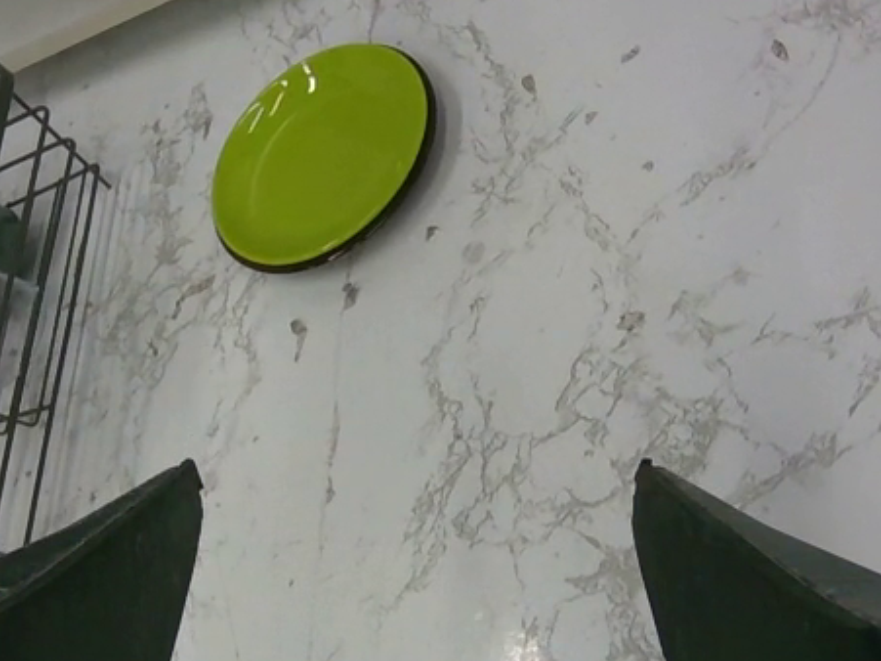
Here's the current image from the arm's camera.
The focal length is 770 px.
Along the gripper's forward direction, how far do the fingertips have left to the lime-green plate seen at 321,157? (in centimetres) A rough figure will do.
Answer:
32 cm
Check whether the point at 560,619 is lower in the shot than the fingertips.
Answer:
yes
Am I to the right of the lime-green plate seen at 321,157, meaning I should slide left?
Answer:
yes
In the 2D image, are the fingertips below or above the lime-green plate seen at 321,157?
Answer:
below
